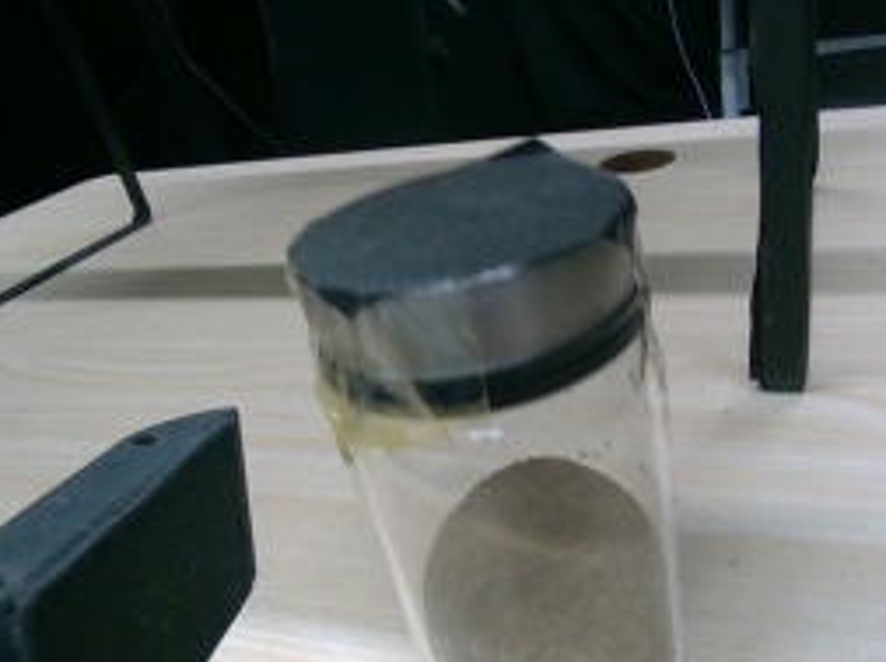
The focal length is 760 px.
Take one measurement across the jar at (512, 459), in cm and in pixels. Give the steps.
True size ~ 5.2 cm
Edges: (361, 494), (665, 424)
Apparent size = sqrt((665 - 361)**2 + (494 - 424)**2) = 312 px
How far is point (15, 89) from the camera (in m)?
1.37
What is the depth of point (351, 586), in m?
0.20
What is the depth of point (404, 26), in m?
1.66
